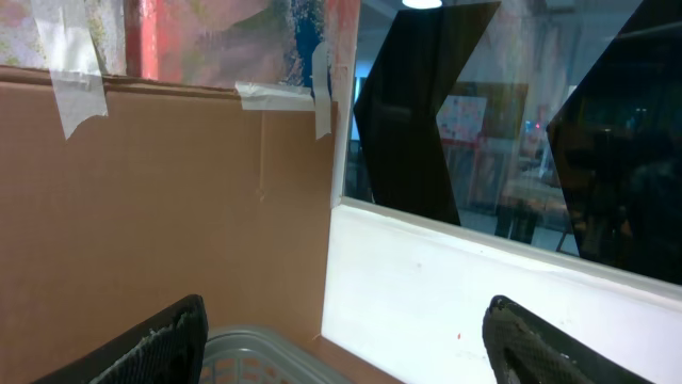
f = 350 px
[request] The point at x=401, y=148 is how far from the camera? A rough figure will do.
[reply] The point at x=401, y=148 sits about 77 centimetres away.
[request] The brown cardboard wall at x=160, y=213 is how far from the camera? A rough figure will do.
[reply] The brown cardboard wall at x=160, y=213 sits about 51 centimetres away.
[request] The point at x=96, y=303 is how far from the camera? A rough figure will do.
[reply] The point at x=96, y=303 sits about 46 centimetres away.
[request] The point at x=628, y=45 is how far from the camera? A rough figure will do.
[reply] The point at x=628, y=45 sits about 51 centimetres away.
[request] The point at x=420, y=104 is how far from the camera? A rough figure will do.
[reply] The point at x=420, y=104 sits about 72 centimetres away.
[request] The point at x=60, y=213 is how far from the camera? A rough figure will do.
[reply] The point at x=60, y=213 sits about 41 centimetres away.
